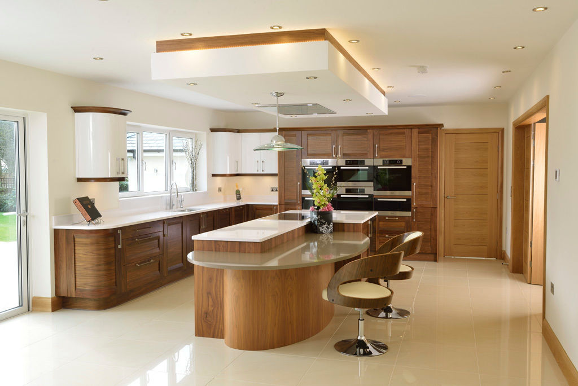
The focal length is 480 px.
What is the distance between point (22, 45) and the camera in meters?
4.13

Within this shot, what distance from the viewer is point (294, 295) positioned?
13.5ft

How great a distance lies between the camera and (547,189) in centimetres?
442

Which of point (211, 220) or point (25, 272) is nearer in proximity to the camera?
point (25, 272)

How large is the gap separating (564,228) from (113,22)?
377 centimetres

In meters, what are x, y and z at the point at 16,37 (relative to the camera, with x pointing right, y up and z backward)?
(-2.19, 1.25, -3.88)

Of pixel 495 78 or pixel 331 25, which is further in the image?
pixel 495 78

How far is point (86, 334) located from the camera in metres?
4.41

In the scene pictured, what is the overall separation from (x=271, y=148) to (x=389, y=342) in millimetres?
2145

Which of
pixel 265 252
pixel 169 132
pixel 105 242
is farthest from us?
pixel 169 132

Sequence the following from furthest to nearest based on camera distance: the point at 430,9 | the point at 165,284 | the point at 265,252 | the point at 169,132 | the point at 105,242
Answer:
the point at 169,132, the point at 165,284, the point at 105,242, the point at 265,252, the point at 430,9

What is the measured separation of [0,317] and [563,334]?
5.12 m

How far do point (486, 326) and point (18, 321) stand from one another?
4.58 metres

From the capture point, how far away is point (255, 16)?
3.40 meters

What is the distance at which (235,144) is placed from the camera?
8625 mm

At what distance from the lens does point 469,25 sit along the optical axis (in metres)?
3.62

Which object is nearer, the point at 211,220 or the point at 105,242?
the point at 105,242

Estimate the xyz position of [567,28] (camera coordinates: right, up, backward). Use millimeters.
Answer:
(2146, 1268, -3721)

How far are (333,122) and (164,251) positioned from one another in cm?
404

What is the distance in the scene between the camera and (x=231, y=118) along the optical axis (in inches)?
359

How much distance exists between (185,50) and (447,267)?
5.29 meters

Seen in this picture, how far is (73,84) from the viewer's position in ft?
17.8

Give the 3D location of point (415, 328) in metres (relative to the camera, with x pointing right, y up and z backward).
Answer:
(1.18, -1.27, -4.52)
